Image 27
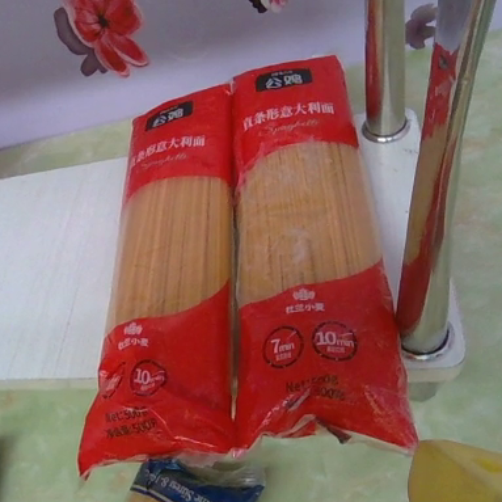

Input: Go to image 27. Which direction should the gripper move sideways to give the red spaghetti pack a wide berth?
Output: right
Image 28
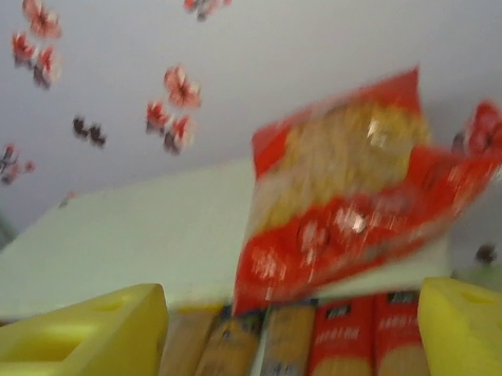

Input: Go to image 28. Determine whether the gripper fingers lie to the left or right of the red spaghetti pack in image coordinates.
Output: left
